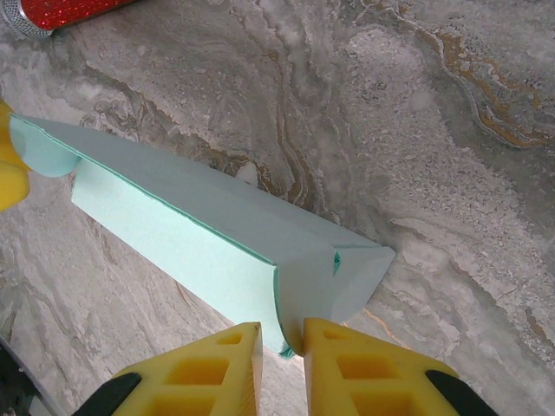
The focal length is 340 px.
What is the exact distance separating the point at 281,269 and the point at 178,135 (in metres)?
0.233

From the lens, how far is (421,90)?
203mm

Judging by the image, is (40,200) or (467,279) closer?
(467,279)

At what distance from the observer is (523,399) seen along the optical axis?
0.555 feet

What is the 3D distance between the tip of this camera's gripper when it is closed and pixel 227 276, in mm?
29

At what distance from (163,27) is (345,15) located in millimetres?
177

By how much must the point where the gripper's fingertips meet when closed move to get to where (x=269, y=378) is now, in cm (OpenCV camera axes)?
(-0.8, 8.4, 14.2)

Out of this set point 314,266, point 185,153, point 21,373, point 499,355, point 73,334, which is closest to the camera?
point 314,266

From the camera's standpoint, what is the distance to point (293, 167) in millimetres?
239

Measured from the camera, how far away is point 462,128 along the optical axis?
0.626 feet

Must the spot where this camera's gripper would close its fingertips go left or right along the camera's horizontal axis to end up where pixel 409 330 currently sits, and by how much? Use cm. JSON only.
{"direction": "right", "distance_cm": 7.5}

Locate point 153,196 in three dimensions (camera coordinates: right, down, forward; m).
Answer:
(-0.044, -0.004, 0.119)

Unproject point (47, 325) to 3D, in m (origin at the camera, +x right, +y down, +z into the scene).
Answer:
(-0.250, 0.126, 0.362)

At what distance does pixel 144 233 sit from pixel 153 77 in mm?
222

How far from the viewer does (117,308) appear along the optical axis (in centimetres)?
31.2

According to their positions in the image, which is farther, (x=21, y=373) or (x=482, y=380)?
(x=21, y=373)

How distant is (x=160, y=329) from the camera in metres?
0.285

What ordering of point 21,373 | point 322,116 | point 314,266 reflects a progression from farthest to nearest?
1. point 21,373
2. point 322,116
3. point 314,266

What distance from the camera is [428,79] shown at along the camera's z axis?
20.1 centimetres

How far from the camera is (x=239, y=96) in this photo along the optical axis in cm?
26.5

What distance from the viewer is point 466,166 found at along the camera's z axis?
189 millimetres

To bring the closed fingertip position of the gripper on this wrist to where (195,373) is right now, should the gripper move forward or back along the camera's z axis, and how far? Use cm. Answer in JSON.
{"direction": "back", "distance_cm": 2.1}

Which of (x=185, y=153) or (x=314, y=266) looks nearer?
(x=314, y=266)

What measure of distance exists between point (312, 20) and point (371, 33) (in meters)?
0.046

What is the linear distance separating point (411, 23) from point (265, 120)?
0.372ft

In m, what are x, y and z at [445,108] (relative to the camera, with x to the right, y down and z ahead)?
(0.097, -0.058, 0.196)

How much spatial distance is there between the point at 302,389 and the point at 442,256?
0.126 m
